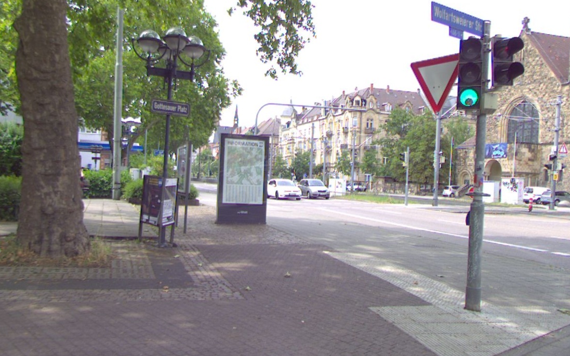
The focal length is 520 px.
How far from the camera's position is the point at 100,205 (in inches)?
703

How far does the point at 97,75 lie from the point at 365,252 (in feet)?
132

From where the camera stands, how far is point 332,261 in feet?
28.5

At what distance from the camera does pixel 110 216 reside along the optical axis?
13411 millimetres

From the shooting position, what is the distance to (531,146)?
203 ft

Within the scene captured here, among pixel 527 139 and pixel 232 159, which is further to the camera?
pixel 527 139

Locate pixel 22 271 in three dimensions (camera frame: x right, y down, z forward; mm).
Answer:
(-3496, 1195, 6653)

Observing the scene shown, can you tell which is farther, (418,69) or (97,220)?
(97,220)

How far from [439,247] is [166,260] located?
619 centimetres

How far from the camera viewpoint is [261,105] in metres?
29.0

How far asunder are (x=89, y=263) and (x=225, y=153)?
700 cm

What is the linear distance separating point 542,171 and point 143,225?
6208 centimetres

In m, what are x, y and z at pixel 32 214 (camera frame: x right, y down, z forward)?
(-3.76, 0.52, 7.47)

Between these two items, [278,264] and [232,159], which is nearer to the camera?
[278,264]

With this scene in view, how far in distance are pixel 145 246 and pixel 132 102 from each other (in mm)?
33625

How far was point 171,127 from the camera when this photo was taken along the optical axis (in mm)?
43904

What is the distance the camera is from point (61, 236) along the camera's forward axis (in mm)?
7574

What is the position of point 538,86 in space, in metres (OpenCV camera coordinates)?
(30.30, -10.56, 63.93)

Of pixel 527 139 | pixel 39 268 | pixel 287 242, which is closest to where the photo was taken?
pixel 39 268

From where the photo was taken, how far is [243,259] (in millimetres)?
8539

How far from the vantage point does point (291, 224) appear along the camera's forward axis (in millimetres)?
14632

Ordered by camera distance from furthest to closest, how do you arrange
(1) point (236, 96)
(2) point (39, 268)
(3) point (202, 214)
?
(1) point (236, 96) → (3) point (202, 214) → (2) point (39, 268)

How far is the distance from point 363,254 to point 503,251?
4.60 meters
